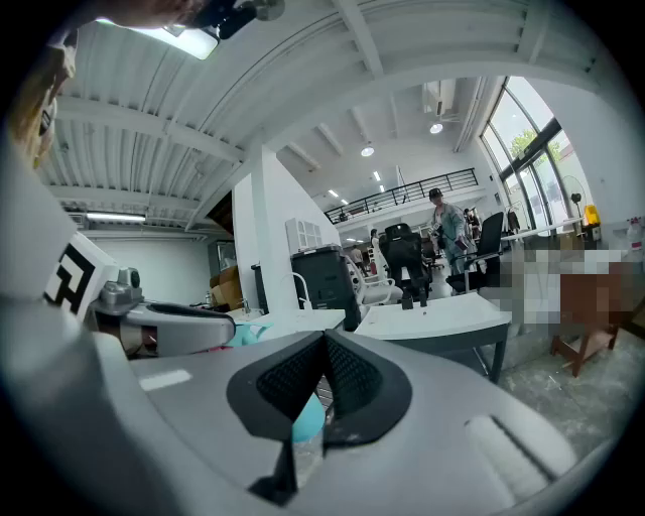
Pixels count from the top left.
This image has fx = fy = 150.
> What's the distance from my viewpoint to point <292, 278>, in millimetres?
Around 1522 mm.
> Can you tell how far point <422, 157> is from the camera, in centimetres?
Around 480.5 cm.
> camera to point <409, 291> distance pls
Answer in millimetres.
Around 1659 mm.
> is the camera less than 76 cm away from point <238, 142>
No.
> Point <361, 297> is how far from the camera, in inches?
Around 57.0 in.
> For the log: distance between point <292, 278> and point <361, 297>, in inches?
Around 28.1 in.
